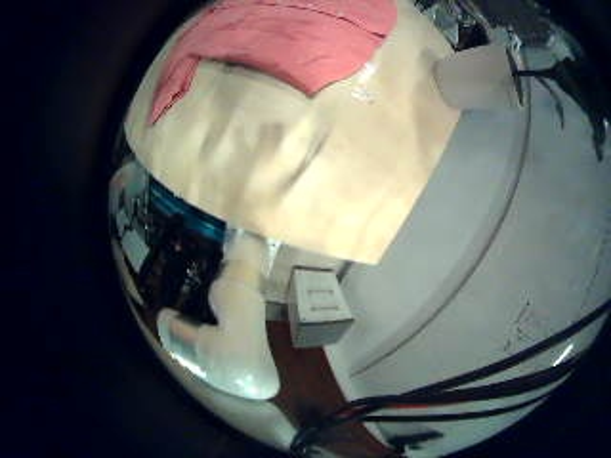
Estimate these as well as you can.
sensor-to-point at x=285, y=203 distance - 0.26 m
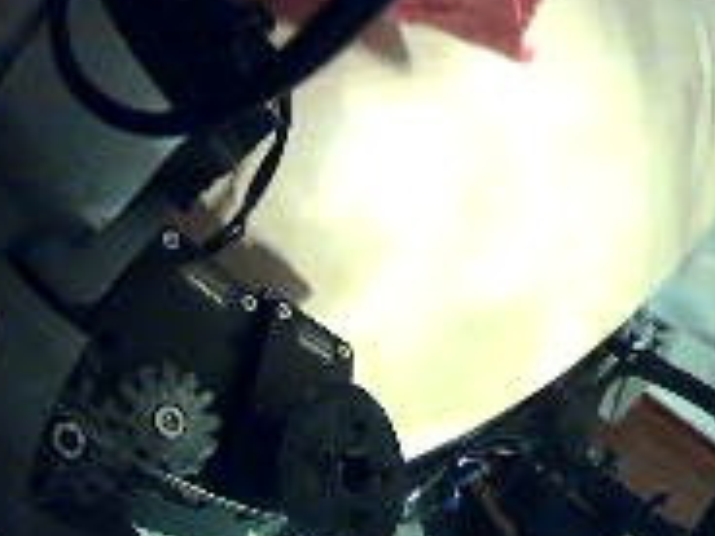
sensor-to-point at x=499, y=374 distance - 0.16 m
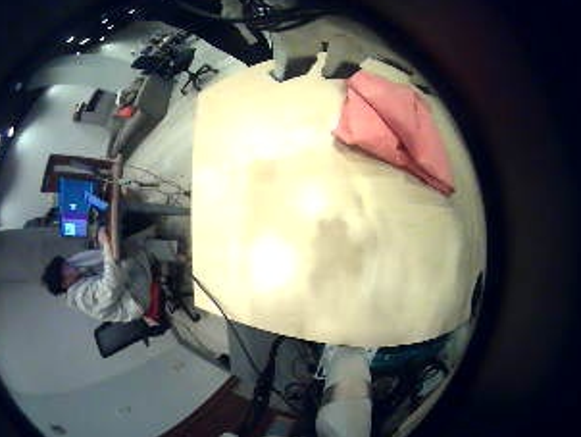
sensor-to-point at x=183, y=272 distance - 1.15 m
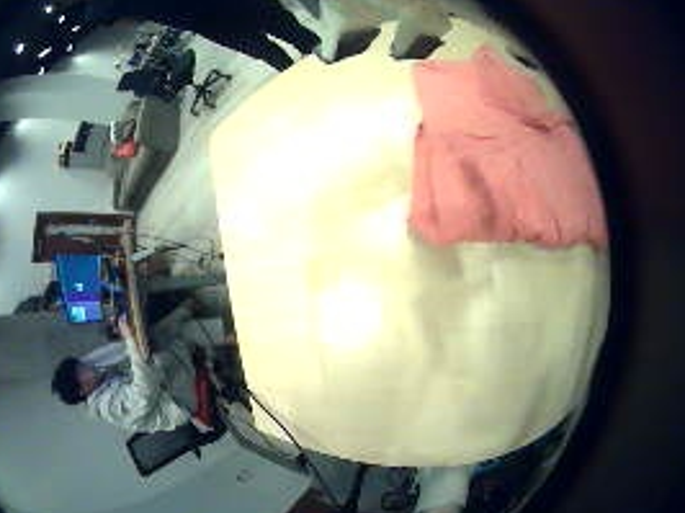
sensor-to-point at x=248, y=308 distance - 0.33 m
